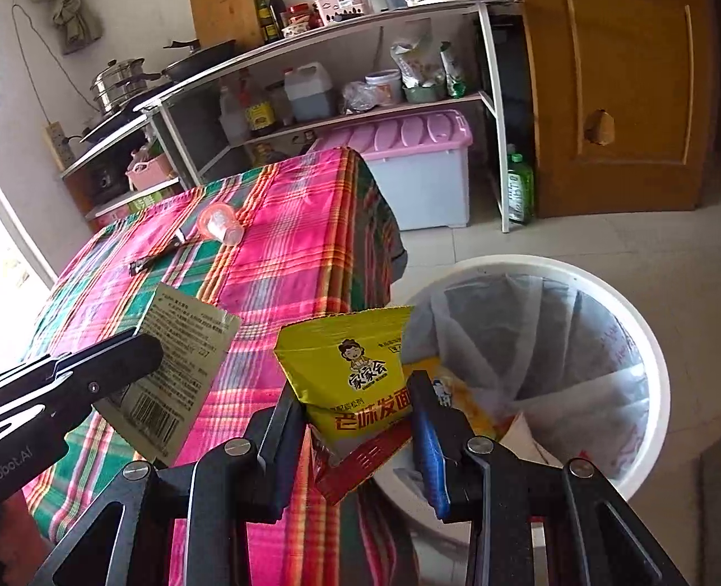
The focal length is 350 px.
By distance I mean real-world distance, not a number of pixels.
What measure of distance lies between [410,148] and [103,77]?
3.999 ft

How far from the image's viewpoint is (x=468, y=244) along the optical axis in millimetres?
1048

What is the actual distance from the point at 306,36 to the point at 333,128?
516 mm

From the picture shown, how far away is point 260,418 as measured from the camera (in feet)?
0.30

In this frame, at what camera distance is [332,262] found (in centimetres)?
28.7

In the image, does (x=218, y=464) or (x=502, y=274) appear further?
(x=502, y=274)

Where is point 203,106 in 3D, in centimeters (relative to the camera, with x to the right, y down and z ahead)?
(-60.6, -72.7, 109.5)

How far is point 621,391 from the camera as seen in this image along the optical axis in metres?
0.21

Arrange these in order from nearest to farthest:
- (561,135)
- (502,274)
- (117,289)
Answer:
(502,274), (117,289), (561,135)

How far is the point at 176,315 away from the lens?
0.15 metres

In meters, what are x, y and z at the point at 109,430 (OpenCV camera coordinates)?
(-0.201, 0.110, 0.206)

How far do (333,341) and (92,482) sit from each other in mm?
241

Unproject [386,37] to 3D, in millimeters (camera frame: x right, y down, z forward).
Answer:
(100, -952, 1025)

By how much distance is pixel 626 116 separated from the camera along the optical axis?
0.73 m

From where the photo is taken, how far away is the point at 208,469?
66 mm

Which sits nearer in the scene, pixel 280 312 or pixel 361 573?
pixel 361 573

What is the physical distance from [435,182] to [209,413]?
952 millimetres

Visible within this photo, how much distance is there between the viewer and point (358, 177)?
0.44 meters

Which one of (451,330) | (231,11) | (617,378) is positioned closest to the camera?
(617,378)

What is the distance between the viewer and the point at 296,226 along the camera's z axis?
0.34m

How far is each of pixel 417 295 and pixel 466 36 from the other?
1180mm

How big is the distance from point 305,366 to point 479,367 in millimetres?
304

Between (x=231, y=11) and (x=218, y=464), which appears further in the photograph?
(x=231, y=11)
